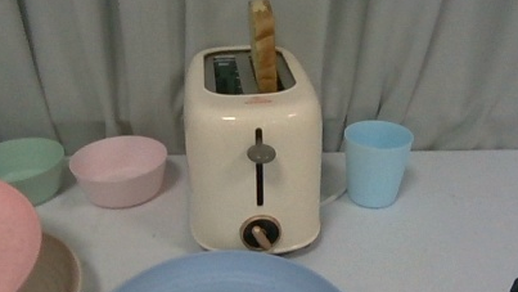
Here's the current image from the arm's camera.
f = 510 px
Check the length of the cream toaster located at (252, 140). -> It measures roughly 0.195m.
What's the depth of the green bowl located at (37, 179) in this frame? -> I'd say 0.609m.
I need the width of the cream toaster located at (252, 140). -> Just about 0.124m.
